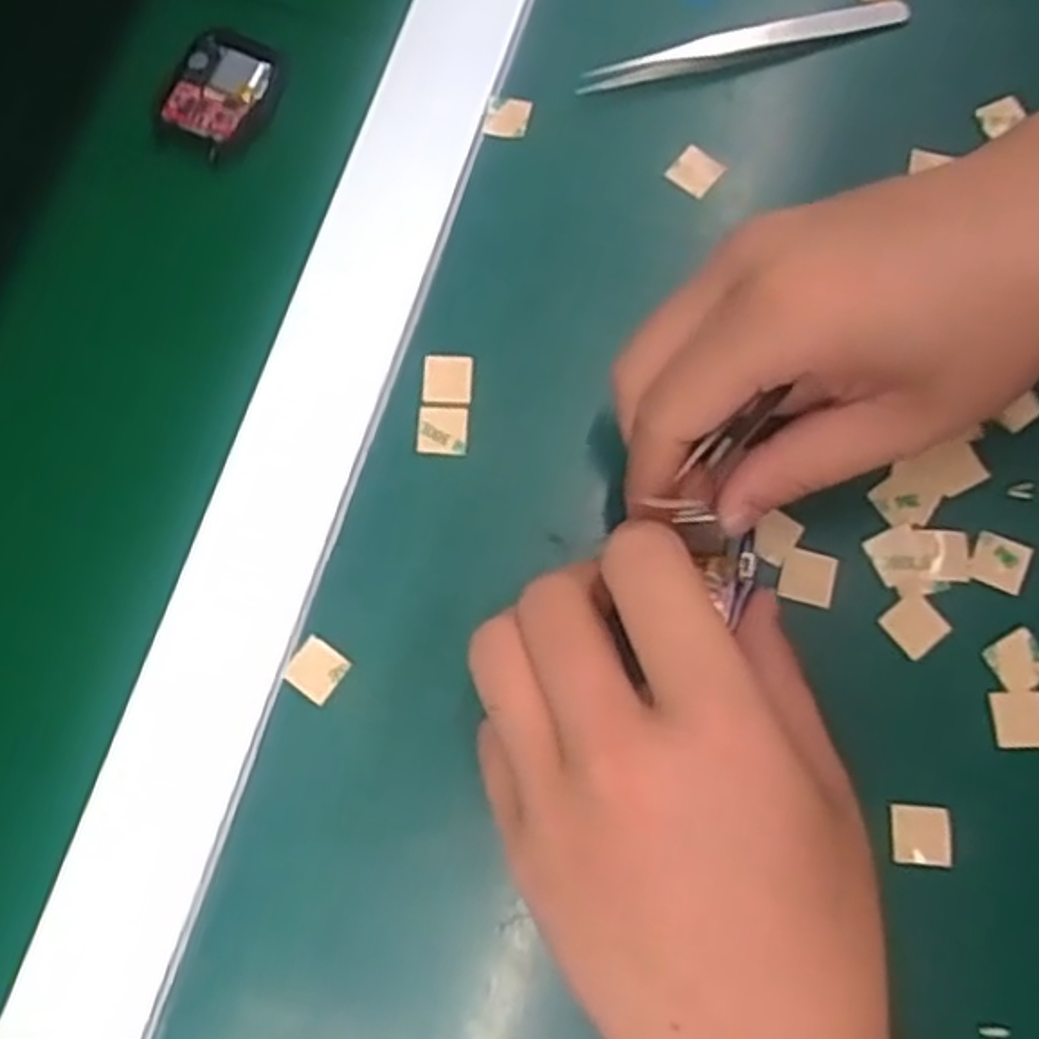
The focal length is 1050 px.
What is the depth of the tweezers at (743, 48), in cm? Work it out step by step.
Edges: (579, 83), (908, 6)
Real size across the view ≈ 11.7 cm
Size in pixels = √((908 − 579)² + (83 − 6)²) = 338 px
Distance = focal length × real size / size in pixels = 1050 × 11.7 / 338 = 36.3 cm
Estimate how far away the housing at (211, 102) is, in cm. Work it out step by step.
Edges: (270, 49), (208, 157)
Real size across the view ≈ 4.4 cm
Size in pixels = √((270 − 208)² + (157 − 49)²) = 125 px
Distance = focal length × real size / size in pixels = 1050 × 4.4 / 125 = 37.0 cm
